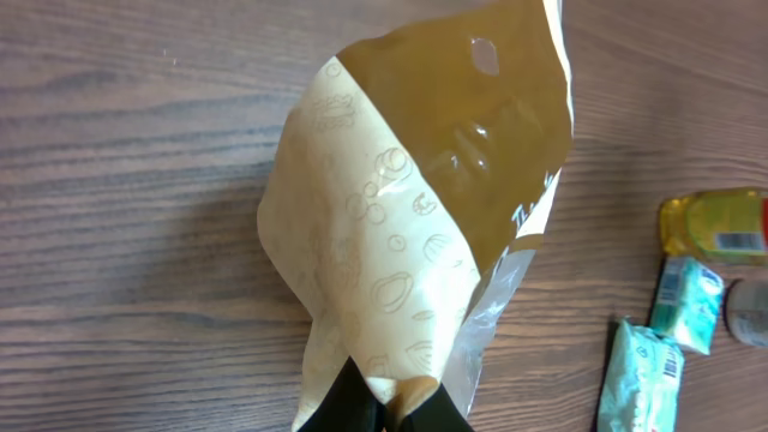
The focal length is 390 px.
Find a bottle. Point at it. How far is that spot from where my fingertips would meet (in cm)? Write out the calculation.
Where the fingertips would meet: pixel (381, 355), depth: about 9.5 cm
Bottle: pixel (713, 222), depth: about 32.4 cm
Forward = object depth - fingertip depth = 32.4 - 9.5 = 22.9 cm
Right of the fingertips: about 27.7 cm
Down from the fingertips: about -2.9 cm
Distance = sqrt(forward^2 + right^2 + down^2) = sqrt(22.9^2 + 27.7^2 + (-2.9)^2) = 36.1 cm
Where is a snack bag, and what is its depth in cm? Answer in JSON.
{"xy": [425, 142], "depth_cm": 8.4}
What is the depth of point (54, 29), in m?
0.190
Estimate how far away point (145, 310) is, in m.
0.200
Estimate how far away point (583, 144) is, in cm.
33.1
